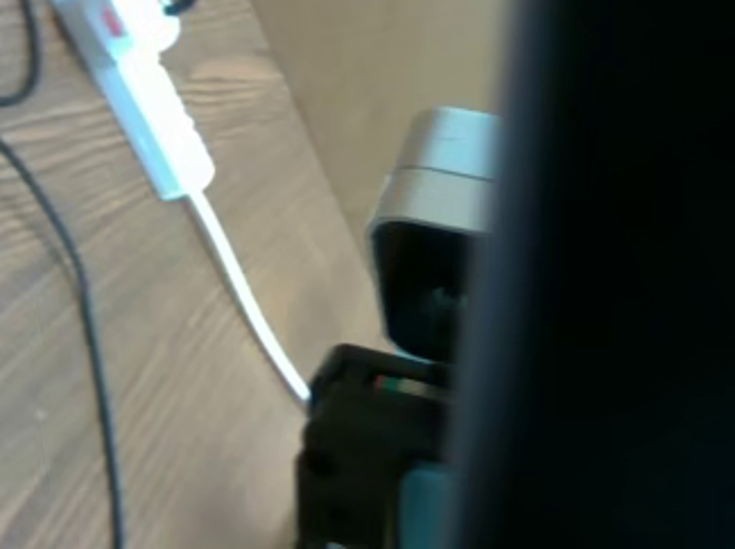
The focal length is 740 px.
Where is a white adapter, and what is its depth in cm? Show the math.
Pixel: (123, 28)
Opposite edges: (88, 66), (178, 19)
Apparent span = √((178 - 88)² + (66 - 19)²) = 102 px
Actual span ≈ 7.1 cm
Distance = focal length · actual span / apparent span = 740 · 7.1 / 102 = 51.5 cm
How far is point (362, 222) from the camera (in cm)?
97.6
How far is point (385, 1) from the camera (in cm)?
86.4
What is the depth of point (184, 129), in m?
0.572
